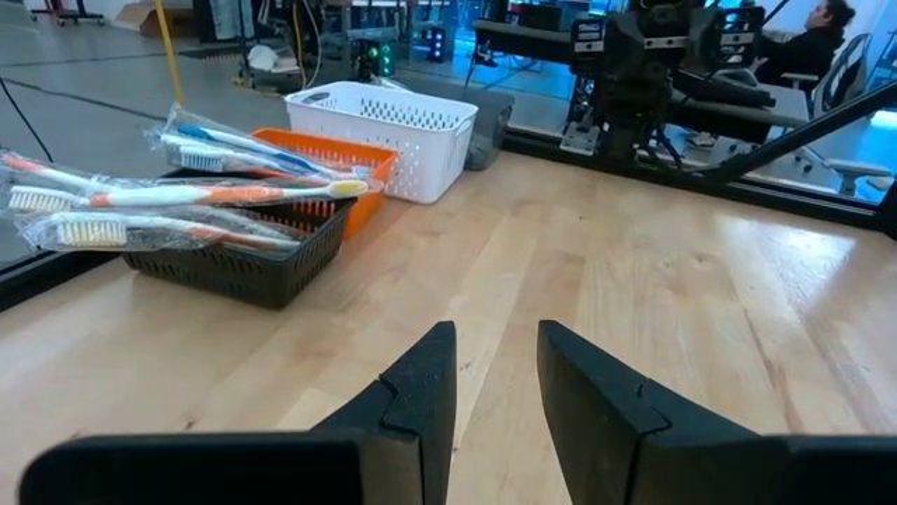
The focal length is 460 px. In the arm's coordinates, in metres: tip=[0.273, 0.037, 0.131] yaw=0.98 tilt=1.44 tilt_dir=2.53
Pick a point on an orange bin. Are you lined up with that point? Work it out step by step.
Orange bin: pixel (323, 147)
Going straight down, the gripper lands: below the image
Gap right in the image ≈ -0.142 m
Gap up in the image ≈ 0.393 m
Image right, in the arm's axes = (cos(yaw), sin(yaw)) = (cos(0.98), sin(0.98)) = (0.557, 0.830)
Image up, in the arm's axes = (-sin(yaw), cos(yaw)) = (-0.830, 0.557)
Move = gap right * image right + gap up * image up = -0.142 * (0.557, 0.830) + 0.393 * (-0.830, 0.557) = (-0.405, 0.101) m
Target = tip + move = (0.273, 0.037) + (-0.405, 0.101) = (-0.132, 0.138) m
Length of the move = sqrt((-0.405)^2 + 0.101^2) = 0.417 m
Lined up (within 0.02 m)? 0.417 >= 0.02, so no
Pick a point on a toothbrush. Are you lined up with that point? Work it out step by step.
Toothbrush: pixel (163, 195)
Going straight down, the gripper lands: below the image
Gap right in the image ≈ -0.202 m
Gap up in the image ≈ 0.202 m
Image right, in the arm's axes = (cos(yaw), sin(yaw)) = (cos(0.98), sin(0.98)) = (0.557, 0.830)
Image up, in the arm's axes = (-sin(yaw), cos(yaw)) = (-0.830, 0.557)
Move = gap right * image right + gap up * image up = -0.202 * (0.557, 0.830) + 0.202 * (-0.830, 0.557) = (-0.280, -0.055) m
Target = tip + move = (0.273, 0.037) + (-0.280, -0.055) = (-0.007, -0.018) m
Length of the move = sqrt((-0.280)^2 + (-0.055)^2) = 0.285 m
Lined up (within 0.02 m)? 0.285 >= 0.02, so no
